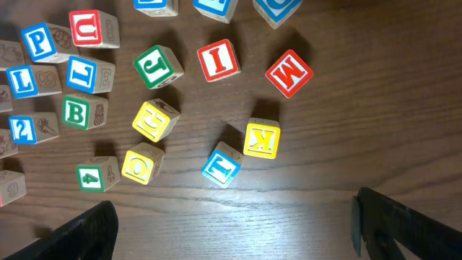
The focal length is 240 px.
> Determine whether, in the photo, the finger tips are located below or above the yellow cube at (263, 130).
below
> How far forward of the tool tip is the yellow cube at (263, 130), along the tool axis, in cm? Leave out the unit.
12.0
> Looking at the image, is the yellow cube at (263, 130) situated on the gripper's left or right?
right
